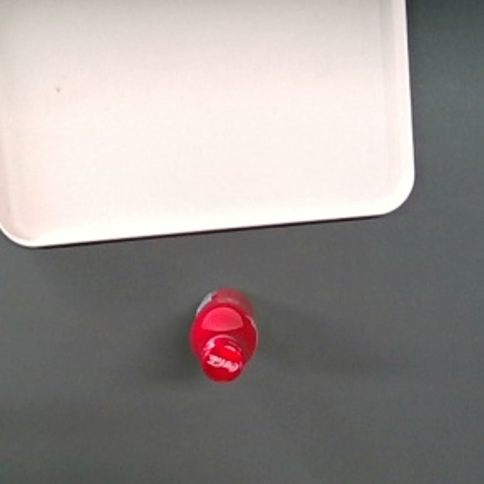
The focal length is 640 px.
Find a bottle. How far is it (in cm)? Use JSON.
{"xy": [223, 336], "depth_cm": 45.8}
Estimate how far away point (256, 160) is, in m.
0.569
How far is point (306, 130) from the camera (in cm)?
56.4
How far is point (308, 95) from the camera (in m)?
0.559
